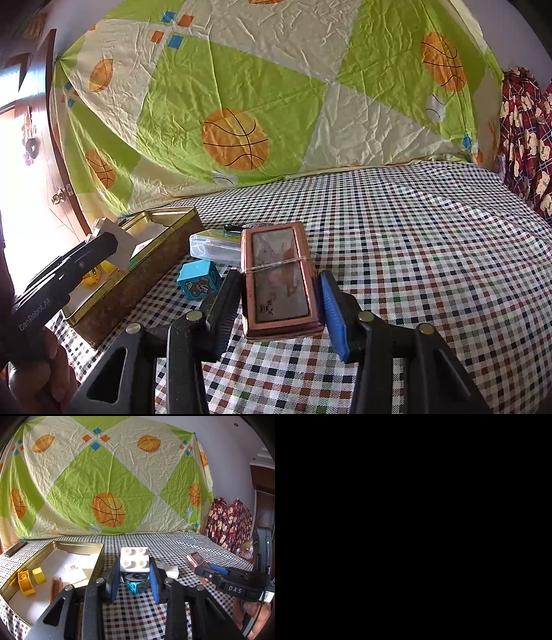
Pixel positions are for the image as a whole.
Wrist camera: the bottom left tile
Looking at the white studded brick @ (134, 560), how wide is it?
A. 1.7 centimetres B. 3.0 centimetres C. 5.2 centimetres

B. 3.0 centimetres

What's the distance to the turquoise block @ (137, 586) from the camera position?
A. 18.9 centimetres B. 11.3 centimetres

A. 18.9 centimetres

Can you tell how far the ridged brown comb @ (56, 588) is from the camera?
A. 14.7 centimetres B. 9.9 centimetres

A. 14.7 centimetres

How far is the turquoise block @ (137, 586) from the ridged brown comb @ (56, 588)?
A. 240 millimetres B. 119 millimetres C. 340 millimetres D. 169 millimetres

D. 169 millimetres

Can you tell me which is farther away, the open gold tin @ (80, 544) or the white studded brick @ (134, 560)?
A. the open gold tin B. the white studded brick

A. the open gold tin

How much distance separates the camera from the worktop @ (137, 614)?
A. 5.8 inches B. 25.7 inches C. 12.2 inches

A. 5.8 inches

